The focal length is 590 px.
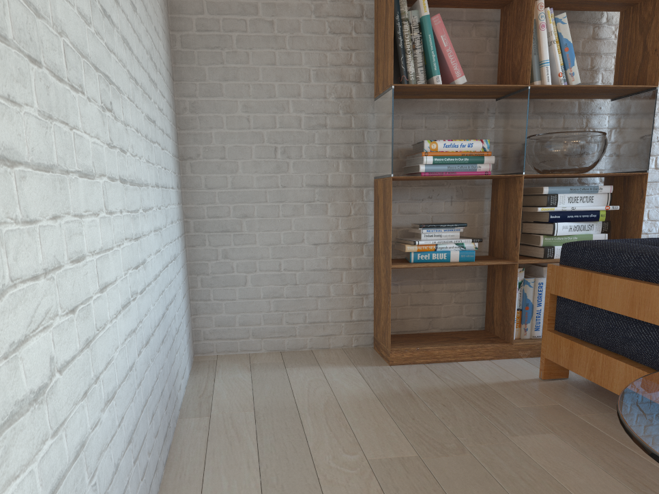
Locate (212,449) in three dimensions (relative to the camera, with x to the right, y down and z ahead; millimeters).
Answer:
(-405, 693, 1965)

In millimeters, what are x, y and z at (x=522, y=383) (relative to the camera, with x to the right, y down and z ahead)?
(876, 617, 2646)

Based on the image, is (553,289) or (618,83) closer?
(553,289)

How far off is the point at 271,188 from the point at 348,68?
0.72m

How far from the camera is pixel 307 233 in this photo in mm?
3282

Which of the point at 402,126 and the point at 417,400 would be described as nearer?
the point at 417,400

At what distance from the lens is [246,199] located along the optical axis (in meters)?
3.22

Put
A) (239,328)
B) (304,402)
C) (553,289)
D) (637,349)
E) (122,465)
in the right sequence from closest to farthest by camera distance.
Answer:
(122,465), (637,349), (304,402), (553,289), (239,328)

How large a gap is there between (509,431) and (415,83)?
1.70 metres

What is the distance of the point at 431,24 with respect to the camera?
2.98 meters

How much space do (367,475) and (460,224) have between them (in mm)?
1666

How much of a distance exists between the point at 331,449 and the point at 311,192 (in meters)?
1.64

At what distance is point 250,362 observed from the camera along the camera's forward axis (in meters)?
3.08

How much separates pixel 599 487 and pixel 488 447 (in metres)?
0.39

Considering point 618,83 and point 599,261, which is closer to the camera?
point 599,261

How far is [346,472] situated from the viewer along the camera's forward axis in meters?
1.77

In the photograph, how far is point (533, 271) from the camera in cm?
328

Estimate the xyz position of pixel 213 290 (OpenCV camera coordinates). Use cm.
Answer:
(-63, 24, 323)

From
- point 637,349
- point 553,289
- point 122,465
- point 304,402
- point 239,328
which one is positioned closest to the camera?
point 122,465

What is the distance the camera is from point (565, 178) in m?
3.48

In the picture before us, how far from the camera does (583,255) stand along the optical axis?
246 cm

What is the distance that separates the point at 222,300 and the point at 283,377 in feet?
2.16

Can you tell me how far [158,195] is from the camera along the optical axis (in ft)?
7.19
